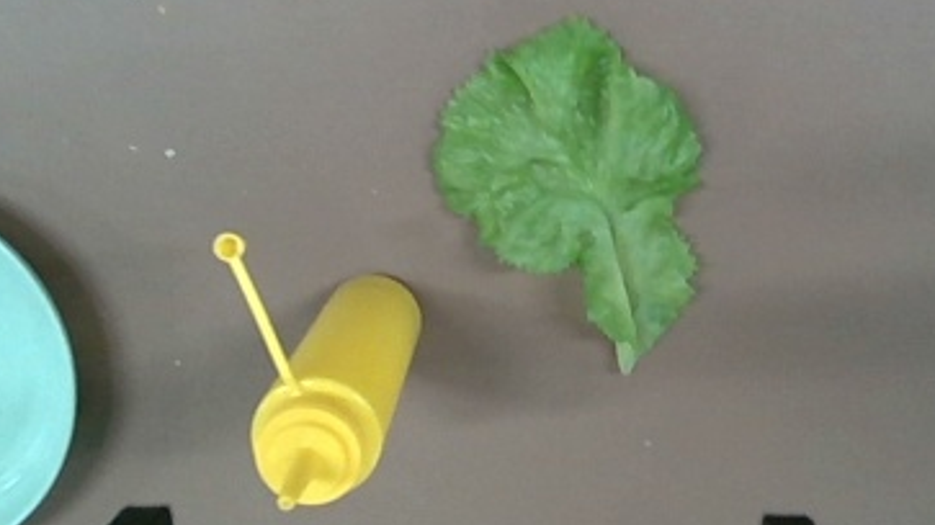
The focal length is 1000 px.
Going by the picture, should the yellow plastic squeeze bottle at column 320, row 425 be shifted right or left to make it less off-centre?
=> Right.
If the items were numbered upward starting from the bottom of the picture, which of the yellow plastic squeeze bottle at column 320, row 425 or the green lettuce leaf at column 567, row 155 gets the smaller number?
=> The yellow plastic squeeze bottle.
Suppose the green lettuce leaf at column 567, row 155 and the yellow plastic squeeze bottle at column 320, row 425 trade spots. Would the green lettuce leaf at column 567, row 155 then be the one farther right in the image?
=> No.
